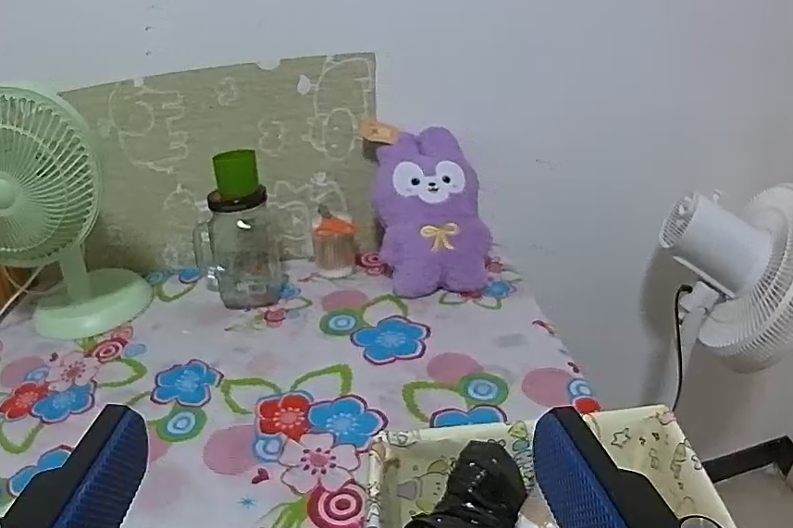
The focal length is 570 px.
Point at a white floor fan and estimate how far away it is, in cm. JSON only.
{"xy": [762, 264], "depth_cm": 62.5}
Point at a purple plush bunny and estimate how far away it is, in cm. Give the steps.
Location: (438, 242)
Opposite edges: (379, 219), (477, 205)
Apparent span = sqrt((477 - 379)^2 + (219 - 205)^2) = 99 px
Real span ≈ 12.2 cm
Depth = focal length * real span / apparent span = 570 * 12.2 / 99 = 70.2 cm
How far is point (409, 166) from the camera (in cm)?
70.2
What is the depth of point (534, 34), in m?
0.70
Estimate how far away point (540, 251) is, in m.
0.83
